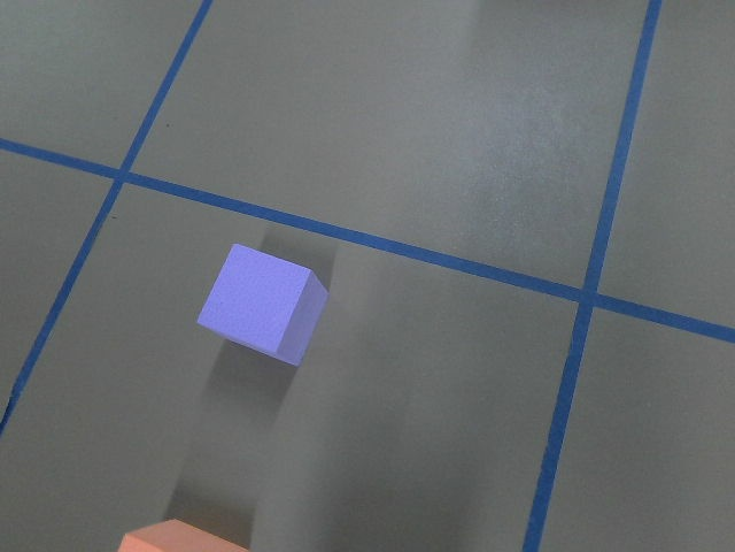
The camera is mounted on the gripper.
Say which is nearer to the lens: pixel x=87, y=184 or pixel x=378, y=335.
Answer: pixel x=378, y=335
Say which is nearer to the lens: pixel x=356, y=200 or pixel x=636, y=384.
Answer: pixel x=636, y=384
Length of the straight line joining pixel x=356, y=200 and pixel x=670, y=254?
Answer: 24cm
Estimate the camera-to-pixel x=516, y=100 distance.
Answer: 45cm
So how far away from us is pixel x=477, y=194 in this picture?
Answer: 43cm
